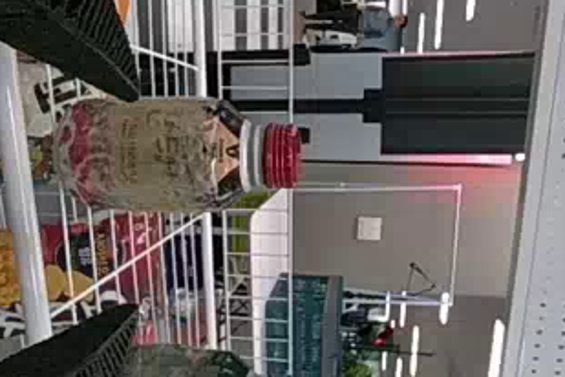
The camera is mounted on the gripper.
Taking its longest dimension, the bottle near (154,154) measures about 5.3 in.
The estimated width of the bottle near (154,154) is 2.4 in.
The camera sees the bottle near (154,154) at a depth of 8.2 in.
